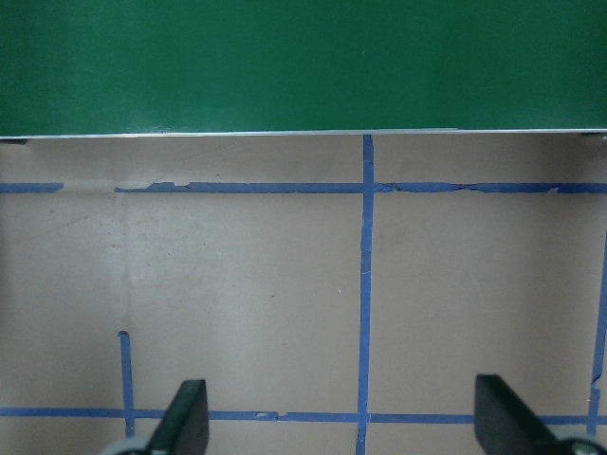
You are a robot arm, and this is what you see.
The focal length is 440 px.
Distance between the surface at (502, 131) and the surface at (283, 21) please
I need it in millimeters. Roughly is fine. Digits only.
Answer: 192
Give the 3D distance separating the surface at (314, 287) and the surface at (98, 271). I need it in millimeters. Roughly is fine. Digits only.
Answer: 220
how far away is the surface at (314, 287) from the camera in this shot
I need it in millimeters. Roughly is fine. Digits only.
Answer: 444
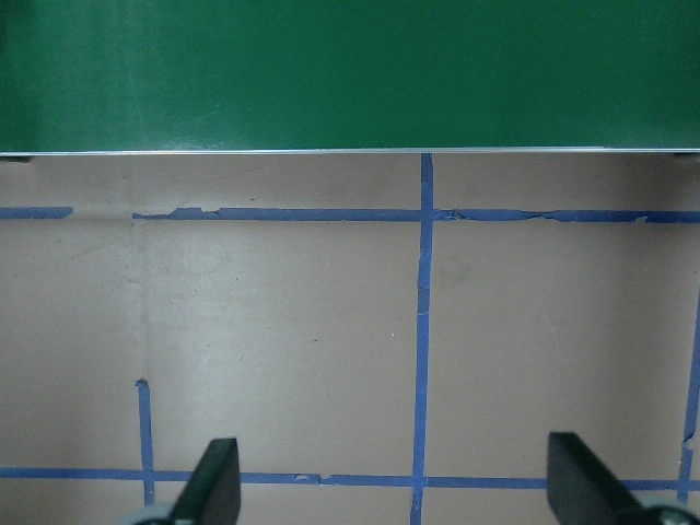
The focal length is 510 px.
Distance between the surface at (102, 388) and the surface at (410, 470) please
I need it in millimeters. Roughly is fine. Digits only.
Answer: 286
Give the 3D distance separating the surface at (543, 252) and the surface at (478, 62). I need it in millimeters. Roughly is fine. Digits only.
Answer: 171
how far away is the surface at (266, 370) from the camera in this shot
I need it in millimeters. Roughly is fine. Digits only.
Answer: 449
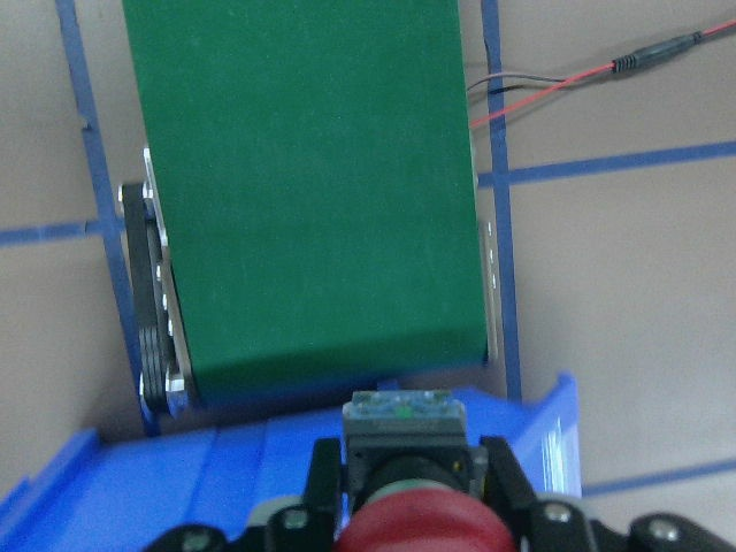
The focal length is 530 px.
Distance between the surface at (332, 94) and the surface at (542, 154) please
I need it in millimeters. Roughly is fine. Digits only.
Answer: 153
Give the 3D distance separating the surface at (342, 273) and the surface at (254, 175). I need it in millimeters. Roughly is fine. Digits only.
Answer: 62
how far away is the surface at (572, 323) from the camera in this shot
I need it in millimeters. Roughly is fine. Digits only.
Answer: 358
